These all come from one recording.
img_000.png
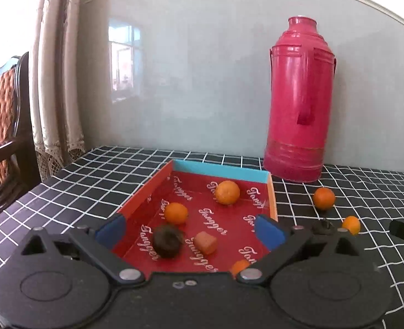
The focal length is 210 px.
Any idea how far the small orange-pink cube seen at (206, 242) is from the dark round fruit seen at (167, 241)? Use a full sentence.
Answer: The segment joining the small orange-pink cube seen at (206, 242) and the dark round fruit seen at (167, 241) has a length of 4.3 cm.
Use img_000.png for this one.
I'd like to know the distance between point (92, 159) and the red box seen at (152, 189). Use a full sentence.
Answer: Measured in 3D, the distance from point (92, 159) to the red box seen at (152, 189) is 30.3 cm.
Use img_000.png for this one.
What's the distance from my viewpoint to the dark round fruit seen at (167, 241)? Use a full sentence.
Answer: The distance between the camera and the dark round fruit seen at (167, 241) comes out to 21.2 cm.
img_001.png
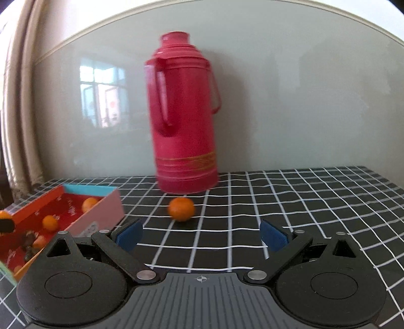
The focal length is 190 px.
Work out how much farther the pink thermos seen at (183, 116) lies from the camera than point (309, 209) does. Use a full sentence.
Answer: The pink thermos seen at (183, 116) is farther from the camera than point (309, 209) by 6.5 cm.
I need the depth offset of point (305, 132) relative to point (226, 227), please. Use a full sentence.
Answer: The front-to-back separation from point (226, 227) back to point (305, 132) is 19.1 cm.
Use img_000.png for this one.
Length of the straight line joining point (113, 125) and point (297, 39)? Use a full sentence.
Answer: The segment joining point (113, 125) and point (297, 39) has a length of 57.6 cm.
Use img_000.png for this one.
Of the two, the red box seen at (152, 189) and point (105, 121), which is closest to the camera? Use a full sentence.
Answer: The red box seen at (152, 189) and point (105, 121) differ in depth, and the closer of them is the red box seen at (152, 189).
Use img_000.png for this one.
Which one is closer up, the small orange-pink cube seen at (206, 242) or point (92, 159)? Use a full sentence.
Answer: The small orange-pink cube seen at (206, 242) and point (92, 159) differ in depth, and the closer of them is the small orange-pink cube seen at (206, 242).
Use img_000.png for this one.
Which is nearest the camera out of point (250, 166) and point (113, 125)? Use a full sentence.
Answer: Between point (113, 125) and point (250, 166), the nearer to the camera turns out to be point (250, 166).
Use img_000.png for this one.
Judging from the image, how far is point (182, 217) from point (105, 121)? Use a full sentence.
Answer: The distance of point (182, 217) from point (105, 121) is about 50.1 cm.
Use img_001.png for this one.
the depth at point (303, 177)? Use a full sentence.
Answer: From where the picture was taken, point (303, 177) is about 42.5 cm away.
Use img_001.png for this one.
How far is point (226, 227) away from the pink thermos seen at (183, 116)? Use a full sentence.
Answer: Between point (226, 227) and the pink thermos seen at (183, 116), the distance is 22.0 cm.
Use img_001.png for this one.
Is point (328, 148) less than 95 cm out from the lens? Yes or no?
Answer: yes
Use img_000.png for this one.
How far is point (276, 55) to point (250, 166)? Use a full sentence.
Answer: In the real scene, point (276, 55) and point (250, 166) are separated by 26.4 cm, point to point.
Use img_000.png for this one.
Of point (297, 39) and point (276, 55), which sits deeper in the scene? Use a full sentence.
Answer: Comparing how far point (297, 39) and point (276, 55) are from the camera, the farther is point (276, 55).
